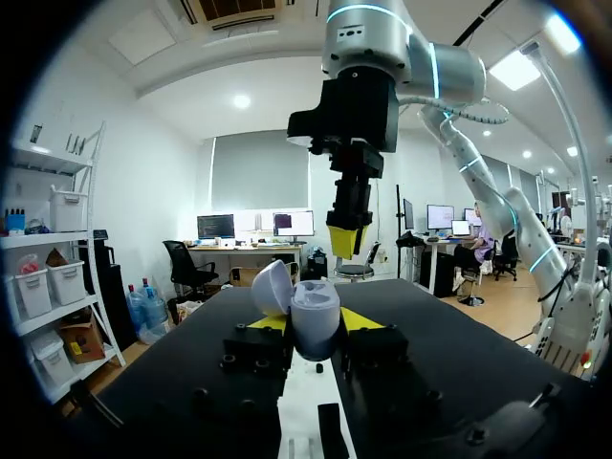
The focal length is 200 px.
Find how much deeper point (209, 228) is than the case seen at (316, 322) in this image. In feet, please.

Around 8.3 feet.

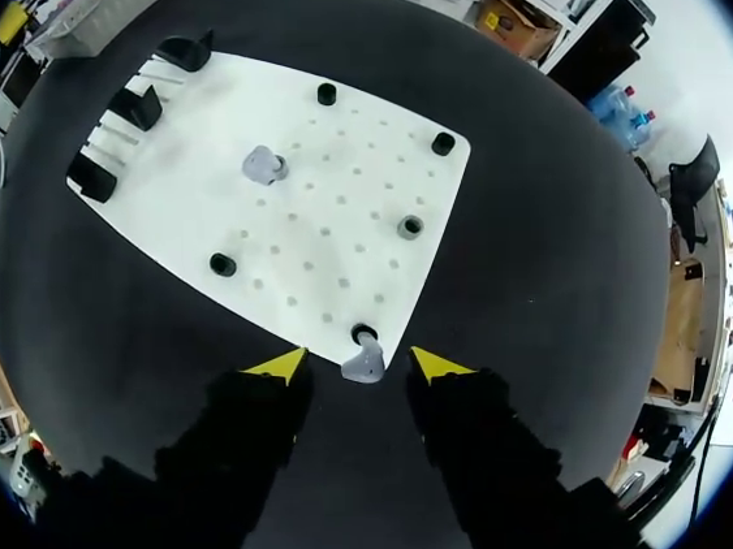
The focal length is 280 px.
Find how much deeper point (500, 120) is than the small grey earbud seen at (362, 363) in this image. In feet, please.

Around 0.2 feet.

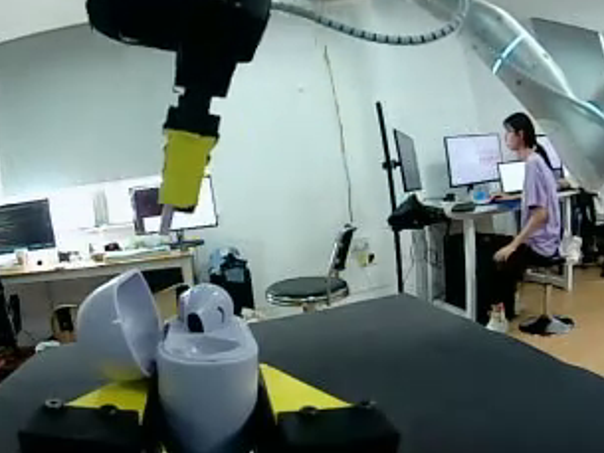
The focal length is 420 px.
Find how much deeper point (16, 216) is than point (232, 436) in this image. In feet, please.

Around 7.3 feet.

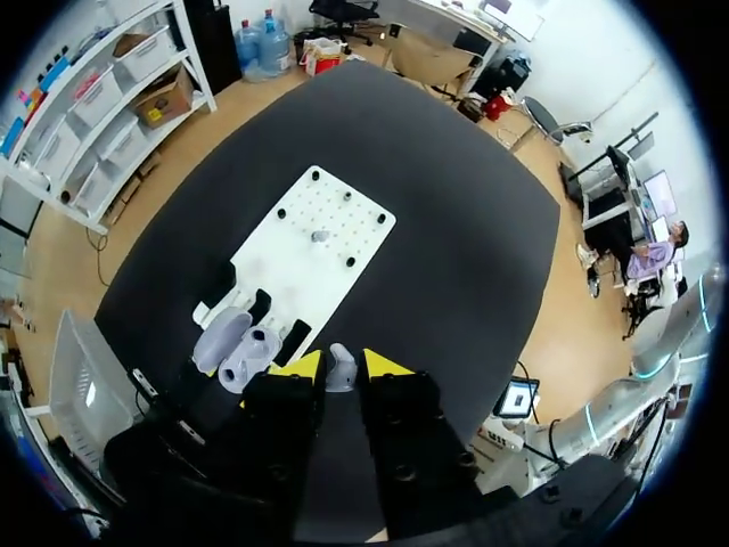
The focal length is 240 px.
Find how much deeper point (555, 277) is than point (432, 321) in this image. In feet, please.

Around 2.9 feet.

